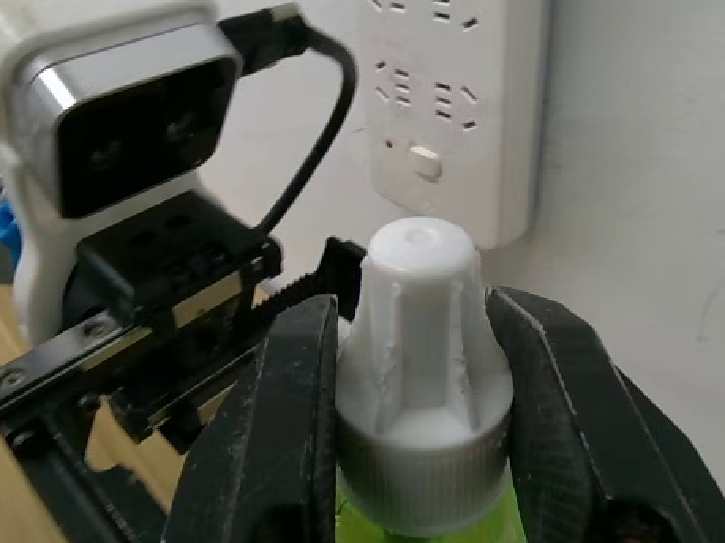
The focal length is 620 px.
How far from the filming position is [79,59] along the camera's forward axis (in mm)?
113

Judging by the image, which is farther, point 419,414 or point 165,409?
point 165,409

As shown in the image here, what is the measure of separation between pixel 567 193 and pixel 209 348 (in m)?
0.177

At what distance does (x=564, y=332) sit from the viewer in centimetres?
8.0

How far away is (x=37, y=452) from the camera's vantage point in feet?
0.418

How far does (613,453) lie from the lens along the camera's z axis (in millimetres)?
63

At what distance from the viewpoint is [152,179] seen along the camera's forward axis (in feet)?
0.481

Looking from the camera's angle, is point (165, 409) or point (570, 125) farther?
point (570, 125)

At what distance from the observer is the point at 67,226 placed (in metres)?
0.151

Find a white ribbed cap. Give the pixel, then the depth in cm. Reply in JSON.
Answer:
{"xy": [417, 299], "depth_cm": 7.7}

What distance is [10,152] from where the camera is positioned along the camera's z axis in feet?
0.431

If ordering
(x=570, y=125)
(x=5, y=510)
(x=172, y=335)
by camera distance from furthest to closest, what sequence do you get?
(x=5, y=510) → (x=570, y=125) → (x=172, y=335)

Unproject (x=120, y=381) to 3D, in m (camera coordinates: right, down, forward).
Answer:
(-0.058, 0.026, 0.149)

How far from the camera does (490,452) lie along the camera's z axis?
0.083 metres

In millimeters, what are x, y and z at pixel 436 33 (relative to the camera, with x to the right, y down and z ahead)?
(29, -93, 238)

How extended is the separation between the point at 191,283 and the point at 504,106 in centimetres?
14.5

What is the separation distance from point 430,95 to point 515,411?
19.6cm

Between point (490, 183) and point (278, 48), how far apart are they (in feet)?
0.426
